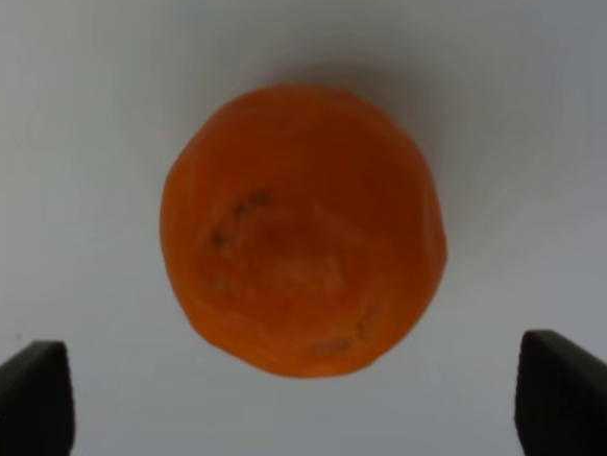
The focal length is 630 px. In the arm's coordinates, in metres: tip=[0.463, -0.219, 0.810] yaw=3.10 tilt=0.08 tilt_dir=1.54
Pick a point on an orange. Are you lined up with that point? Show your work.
Orange: at (301, 229)
Spot straight below the gripper: (291, 303)
Gap right in the image ≈ 0.002 m
Gap up in the image ≈ 0.016 m
Image right, in the arm's axes = (cos(yaw), sin(yaw)) = (cos(3.10), sin(3.10)) = (-0.999, 0.042)
Image up, in the arm's axes = (-sin(yaw), cos(yaw)) = (-0.042, -0.999)
Move = gap right × image right + gap up × image up = 0.002 × (-0.999, 0.042) + 0.016 × (-0.042, -0.999) = (-0.003, -0.016) m
New position = tip + move = (0.463, -0.219) + (-0.003, -0.016) = (0.460, -0.235) m
Length of the move = √((-0.003)² + (-0.016)²) = 0.016 m
Lined up (within 0.02 m)? 0.016 < 0.02, so yes
